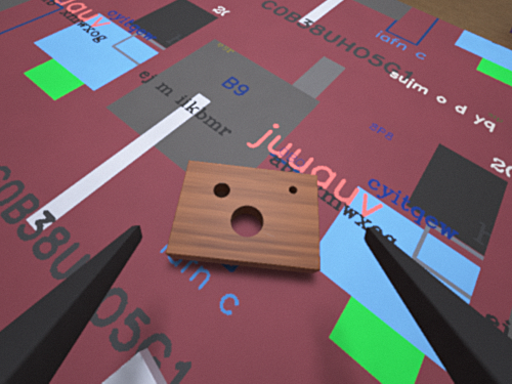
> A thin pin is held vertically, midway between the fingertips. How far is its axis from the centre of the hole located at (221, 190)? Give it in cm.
4
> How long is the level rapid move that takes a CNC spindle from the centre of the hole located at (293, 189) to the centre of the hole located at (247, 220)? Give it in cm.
4
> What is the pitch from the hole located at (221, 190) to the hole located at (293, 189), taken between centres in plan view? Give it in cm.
5
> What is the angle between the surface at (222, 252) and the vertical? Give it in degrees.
90
